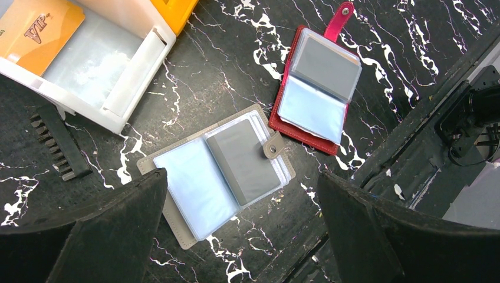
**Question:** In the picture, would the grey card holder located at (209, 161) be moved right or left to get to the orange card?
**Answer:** Left

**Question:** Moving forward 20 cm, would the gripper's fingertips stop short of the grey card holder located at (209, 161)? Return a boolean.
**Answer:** False

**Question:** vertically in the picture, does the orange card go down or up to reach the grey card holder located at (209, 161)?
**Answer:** Down

